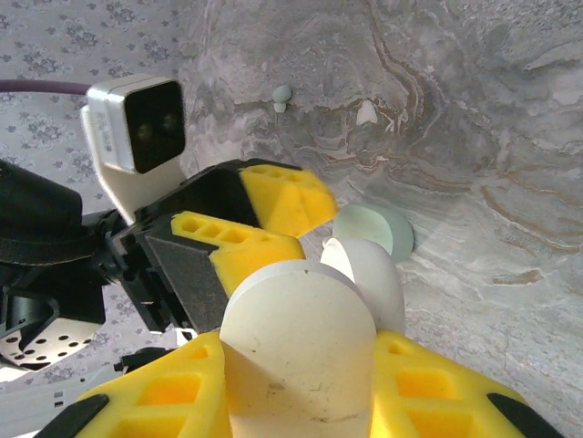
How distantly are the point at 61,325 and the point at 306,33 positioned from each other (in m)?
0.308

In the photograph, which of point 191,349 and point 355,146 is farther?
point 355,146

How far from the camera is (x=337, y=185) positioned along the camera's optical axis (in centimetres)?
29.5

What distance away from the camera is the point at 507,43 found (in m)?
0.176

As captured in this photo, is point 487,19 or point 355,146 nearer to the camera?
point 487,19

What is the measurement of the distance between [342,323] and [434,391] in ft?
0.076

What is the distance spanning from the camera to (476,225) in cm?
19.5

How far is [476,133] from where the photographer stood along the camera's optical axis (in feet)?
0.631

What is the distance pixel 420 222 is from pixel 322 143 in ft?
0.394

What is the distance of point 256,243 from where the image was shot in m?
0.151

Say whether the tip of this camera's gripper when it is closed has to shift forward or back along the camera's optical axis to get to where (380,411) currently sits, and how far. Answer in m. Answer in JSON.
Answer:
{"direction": "back", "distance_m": 0.035}

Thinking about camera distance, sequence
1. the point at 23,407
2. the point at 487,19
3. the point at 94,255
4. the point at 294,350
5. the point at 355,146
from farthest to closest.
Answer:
the point at 23,407 → the point at 355,146 → the point at 94,255 → the point at 487,19 → the point at 294,350

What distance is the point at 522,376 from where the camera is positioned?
0.178m

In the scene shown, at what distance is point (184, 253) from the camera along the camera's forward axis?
149mm

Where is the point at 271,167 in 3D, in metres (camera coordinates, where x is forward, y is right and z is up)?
(0.223, -0.013, 0.033)

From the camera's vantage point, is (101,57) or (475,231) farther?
(101,57)

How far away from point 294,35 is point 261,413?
1.112 ft

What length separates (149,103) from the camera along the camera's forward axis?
17.5cm

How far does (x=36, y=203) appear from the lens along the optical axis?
201mm

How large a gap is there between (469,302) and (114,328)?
2.390ft

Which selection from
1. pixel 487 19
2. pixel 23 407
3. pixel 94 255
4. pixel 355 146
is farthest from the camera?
pixel 23 407

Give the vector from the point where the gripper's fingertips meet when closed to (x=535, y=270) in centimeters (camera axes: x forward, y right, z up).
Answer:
(7.7, 11.6, 1.1)

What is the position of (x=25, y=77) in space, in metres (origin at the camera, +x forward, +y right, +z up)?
(0.608, -0.461, 0.246)

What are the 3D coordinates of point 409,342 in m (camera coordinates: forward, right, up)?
(0.081, 0.027, -0.028)

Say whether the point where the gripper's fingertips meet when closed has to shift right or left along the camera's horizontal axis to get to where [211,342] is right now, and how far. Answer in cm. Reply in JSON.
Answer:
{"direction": "left", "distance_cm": 2.0}

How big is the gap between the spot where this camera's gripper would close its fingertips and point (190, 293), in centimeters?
8.1

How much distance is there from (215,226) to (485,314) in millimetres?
152
